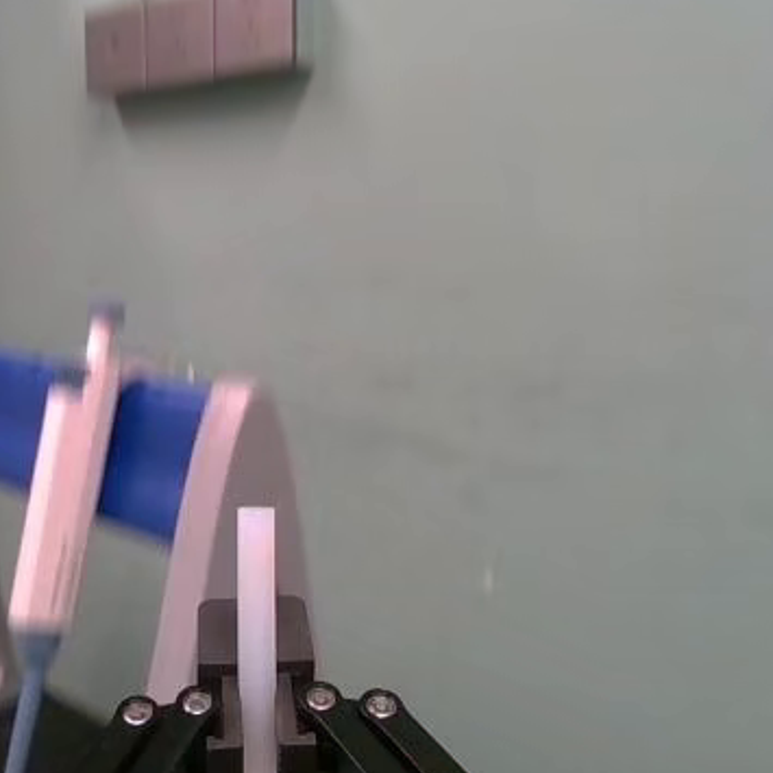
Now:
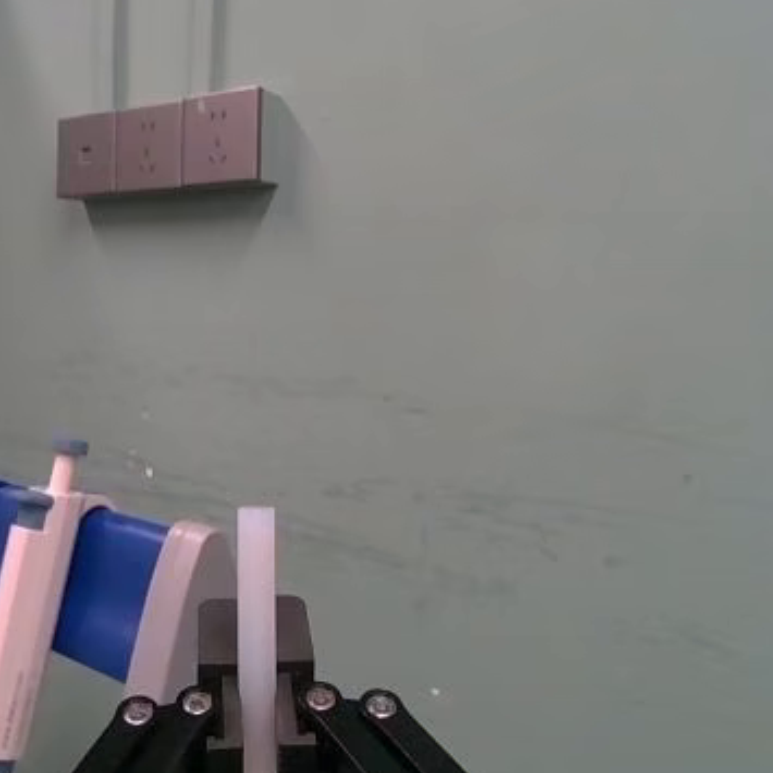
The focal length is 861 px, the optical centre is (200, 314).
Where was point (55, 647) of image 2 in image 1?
[100, 510]
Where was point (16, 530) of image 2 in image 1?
[54, 398]
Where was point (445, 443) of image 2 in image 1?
[494, 326]
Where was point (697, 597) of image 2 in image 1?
[762, 473]
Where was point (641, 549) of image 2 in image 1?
[702, 426]
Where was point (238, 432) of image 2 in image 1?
[279, 326]
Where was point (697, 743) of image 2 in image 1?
[759, 619]
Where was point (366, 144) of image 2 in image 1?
[408, 17]
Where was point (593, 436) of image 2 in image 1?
[652, 311]
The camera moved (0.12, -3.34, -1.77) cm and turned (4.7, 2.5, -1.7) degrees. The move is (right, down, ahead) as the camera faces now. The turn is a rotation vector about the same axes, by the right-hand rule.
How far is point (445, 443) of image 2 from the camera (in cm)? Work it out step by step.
In image 1: (494, 326)
Lens distortion: small
With the camera's turn undone = (494, 326) rotated by (-4.7, -2.5, 1.7) degrees = (452, 404)
Shift in y = 404 - 443 = -39 px
Pixels from centre = 404 - 314 = 90 px
Depth = (focal length · move down - pixels from centre · move ahead) / shift = (861 · (-3.34) - 90 · (-1.77)) / (-39) = (-2875.74 - (-159.3)) / (-39) = -2716.44 / (-39) = 69.7 cm
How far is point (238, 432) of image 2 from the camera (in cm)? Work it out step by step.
In image 1: (279, 326)
Lens distortion: small
With the camera's turn undone = (279, 326) rotated by (-4.7, -2.5, 1.7) degrees = (240, 399)
Shift in y = 399 - 432 = -33 px
Pixels from centre = 399 - 314 = 85 px
Depth = (focal length · move down - pixels from centre · move ahead) / shift = (861 · (-3.34) - 85 · (-1.77)) / (-33) = (-2875.74 - (-150.45)) / (-33) = -2725.29 / (-33) = 82.6 cm
